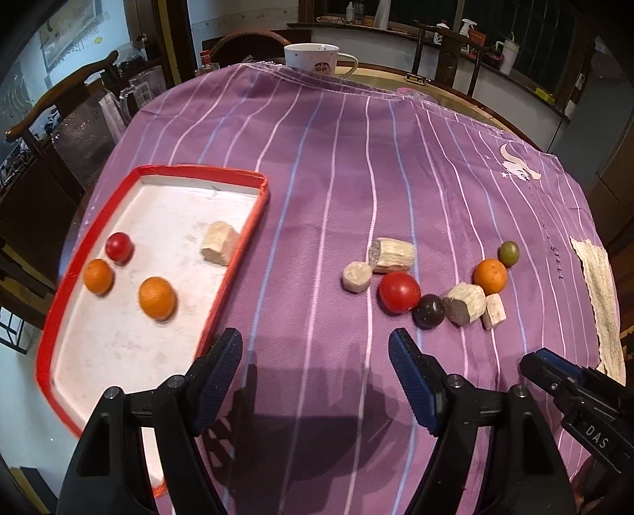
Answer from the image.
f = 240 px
> is the spot at (428,338) behind the spot at (497,255) depth-wise
No
> is the spot at (178,336) behind the spot at (494,109) depth-wise
No
> is the spot at (356,229) behind the spot at (227,130) depth-wise
No
